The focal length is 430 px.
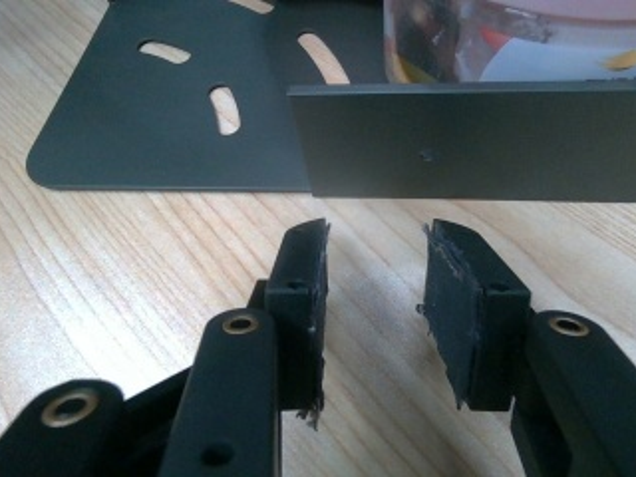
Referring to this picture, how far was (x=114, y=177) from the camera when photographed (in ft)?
0.472

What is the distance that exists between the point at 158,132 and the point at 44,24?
9.8 cm

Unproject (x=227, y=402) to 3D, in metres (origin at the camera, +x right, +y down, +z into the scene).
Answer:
(-0.011, 0.020, 0.054)

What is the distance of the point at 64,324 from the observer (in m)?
0.122

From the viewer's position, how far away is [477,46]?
91mm

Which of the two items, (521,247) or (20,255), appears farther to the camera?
(20,255)

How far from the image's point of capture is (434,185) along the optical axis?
0.388 ft

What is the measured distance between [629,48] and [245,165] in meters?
0.102

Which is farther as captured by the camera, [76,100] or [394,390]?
[76,100]

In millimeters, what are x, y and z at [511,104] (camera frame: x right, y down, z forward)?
(41, -29, 90)

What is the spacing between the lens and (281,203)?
131 mm

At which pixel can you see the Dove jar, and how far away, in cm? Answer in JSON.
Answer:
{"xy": [559, 40], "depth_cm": 8.1}

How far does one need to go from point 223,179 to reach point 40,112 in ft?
0.282

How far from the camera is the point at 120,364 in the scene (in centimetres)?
11.4

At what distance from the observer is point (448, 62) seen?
100 mm

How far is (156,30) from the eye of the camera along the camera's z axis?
18.1cm

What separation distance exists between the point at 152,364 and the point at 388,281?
0.065 m

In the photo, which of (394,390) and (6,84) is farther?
(6,84)
